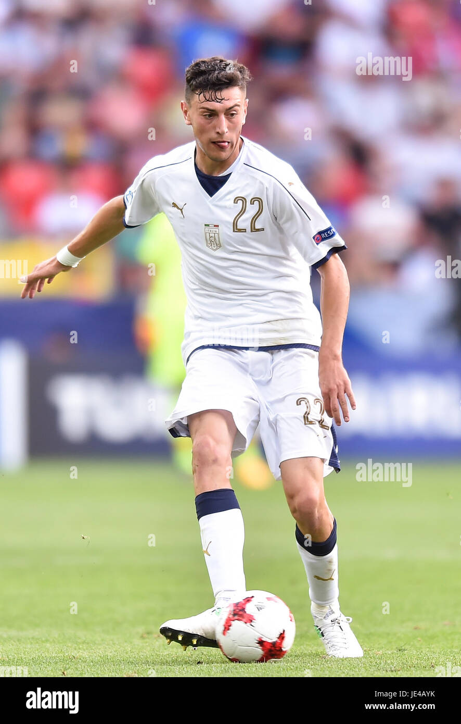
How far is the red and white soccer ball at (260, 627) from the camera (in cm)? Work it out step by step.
Edge pixels: (216, 627), (295, 626)
Real size ~ 26.0 cm
Apparent size = sqrt((295 - 216)**2 + (627 - 626)**2) = 79 px
Focal length ~ 2110 px
Depth = focal length * real size / apparent size = 2110 * 26.0 / 79 = 694.4 cm
